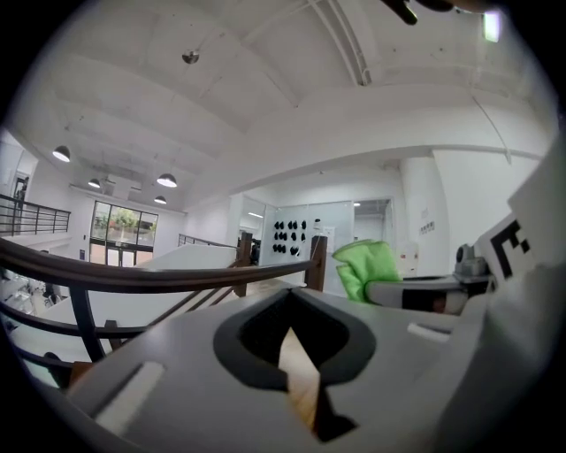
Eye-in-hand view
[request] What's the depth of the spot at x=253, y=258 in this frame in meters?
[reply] 4.59
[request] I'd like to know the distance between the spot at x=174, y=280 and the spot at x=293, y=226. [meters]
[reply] 3.72
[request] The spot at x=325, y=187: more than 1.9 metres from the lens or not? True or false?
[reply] true
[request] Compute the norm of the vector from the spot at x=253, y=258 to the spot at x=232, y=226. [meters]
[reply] 1.84
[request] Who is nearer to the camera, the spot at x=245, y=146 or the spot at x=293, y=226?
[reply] spot at x=245, y=146
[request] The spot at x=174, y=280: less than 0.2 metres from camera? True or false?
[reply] false
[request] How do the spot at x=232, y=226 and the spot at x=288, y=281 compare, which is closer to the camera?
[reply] spot at x=232, y=226
